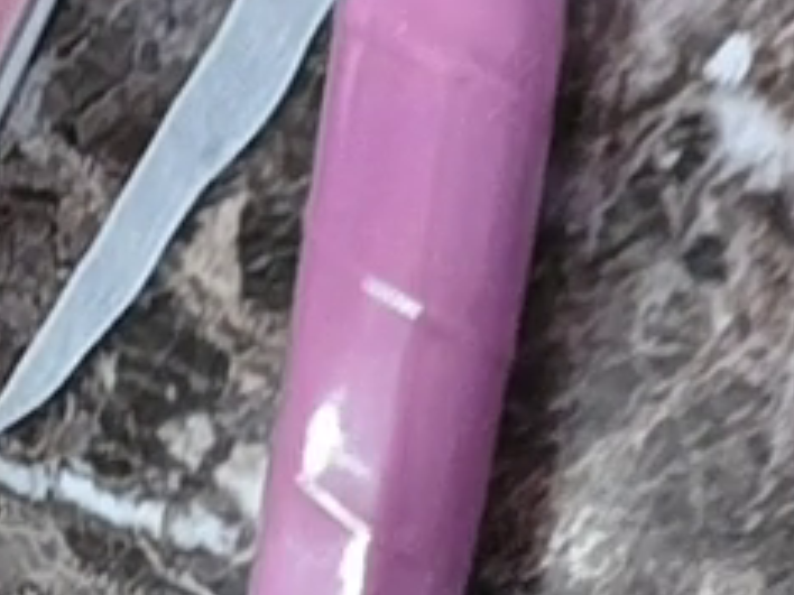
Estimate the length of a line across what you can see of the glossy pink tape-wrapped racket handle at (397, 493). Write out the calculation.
True size ≈ 2.6 cm
Edge pixels: (271, 473), (483, 507)
Size in pixels = √((483 − 271)² + (507 − 473)²) = 215 px
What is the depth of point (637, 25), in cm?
13.1
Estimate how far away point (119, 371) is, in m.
0.18
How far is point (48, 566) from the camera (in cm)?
19.1
